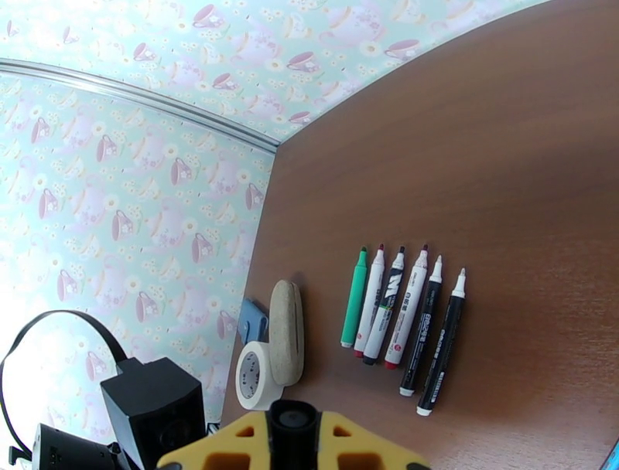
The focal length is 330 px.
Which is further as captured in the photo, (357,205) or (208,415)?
(208,415)

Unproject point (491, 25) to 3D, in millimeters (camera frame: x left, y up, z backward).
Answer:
(-252, 310, -275)

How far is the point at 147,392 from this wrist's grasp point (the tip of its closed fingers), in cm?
7.8

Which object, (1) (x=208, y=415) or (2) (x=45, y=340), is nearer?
(2) (x=45, y=340)

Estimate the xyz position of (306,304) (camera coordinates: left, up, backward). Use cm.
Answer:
(-0.7, -6.8, -49.2)

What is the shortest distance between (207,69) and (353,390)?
2.067ft

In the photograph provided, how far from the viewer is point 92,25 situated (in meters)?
0.391

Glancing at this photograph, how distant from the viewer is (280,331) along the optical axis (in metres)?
0.464

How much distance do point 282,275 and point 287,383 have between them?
20.4cm

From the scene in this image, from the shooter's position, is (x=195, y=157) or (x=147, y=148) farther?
(x=195, y=157)

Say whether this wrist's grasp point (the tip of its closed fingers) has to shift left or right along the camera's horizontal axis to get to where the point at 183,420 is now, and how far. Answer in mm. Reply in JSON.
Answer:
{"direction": "left", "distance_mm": 56}

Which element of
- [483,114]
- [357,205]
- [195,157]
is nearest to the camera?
[483,114]

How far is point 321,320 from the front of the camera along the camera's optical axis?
1.477 feet

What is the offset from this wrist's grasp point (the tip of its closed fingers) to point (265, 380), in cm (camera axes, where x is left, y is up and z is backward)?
(5.6, -13.1, -37.3)

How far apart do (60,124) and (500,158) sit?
0.843 m

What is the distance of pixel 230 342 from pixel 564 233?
0.709 m

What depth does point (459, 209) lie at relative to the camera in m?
0.298

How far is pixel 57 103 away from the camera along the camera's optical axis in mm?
535

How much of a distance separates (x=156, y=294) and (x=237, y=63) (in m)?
0.515

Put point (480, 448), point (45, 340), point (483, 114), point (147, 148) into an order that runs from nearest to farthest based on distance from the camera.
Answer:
point (480, 448), point (483, 114), point (45, 340), point (147, 148)

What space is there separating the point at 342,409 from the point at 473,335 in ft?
0.624

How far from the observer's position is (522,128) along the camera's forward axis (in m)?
0.240

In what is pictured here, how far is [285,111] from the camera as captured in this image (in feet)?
2.236

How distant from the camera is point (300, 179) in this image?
24.41 inches

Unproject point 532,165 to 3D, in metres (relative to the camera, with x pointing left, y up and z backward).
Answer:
(-0.211, 0.086, -0.228)

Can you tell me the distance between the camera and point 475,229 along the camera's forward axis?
0.276m

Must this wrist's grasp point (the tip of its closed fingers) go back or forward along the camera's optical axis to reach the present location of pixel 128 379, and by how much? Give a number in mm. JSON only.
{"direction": "forward", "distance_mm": 37}
